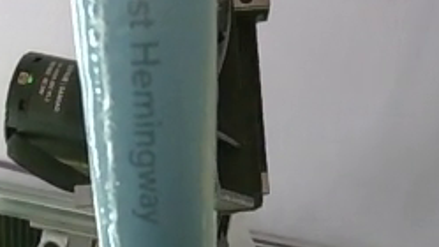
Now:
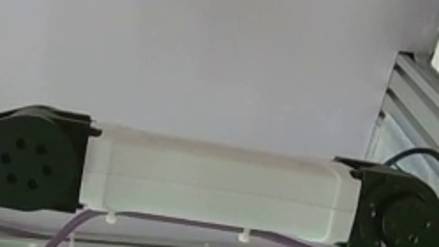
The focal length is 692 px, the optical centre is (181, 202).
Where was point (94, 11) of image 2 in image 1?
[276, 4]
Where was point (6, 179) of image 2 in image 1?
moved
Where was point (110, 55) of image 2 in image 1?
[288, 51]
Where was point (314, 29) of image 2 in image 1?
out of view
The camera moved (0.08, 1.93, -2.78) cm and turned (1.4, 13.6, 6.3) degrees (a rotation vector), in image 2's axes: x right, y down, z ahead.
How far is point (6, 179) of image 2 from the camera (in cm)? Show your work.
Match in image 1: it moved, so can't triangulate
Estimated depth: about 44.5 cm
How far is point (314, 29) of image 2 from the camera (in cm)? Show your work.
Match in image 1: out of view, so can't triangulate
Estimated depth: about 76.3 cm
